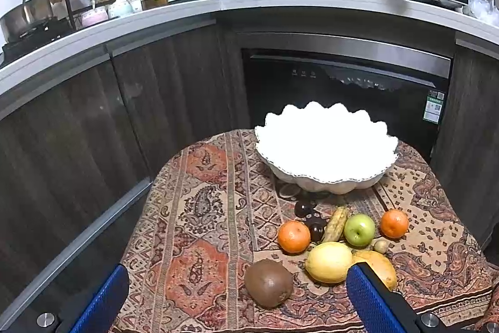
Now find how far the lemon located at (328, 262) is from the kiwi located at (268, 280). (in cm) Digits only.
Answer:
7.9
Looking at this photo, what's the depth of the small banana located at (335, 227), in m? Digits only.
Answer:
0.372
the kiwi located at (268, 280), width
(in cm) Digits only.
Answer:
5.4
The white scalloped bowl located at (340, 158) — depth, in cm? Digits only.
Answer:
52.6
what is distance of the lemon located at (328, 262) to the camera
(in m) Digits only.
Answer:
0.309
